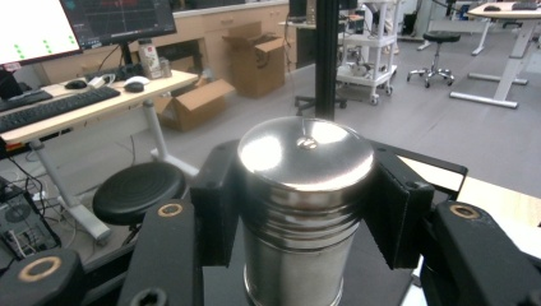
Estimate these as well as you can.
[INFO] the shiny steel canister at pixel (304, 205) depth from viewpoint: 0.06 meters
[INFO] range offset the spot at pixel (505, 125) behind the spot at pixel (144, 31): 0.58 meters
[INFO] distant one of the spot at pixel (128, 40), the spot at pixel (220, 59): The spot at pixel (220, 59)
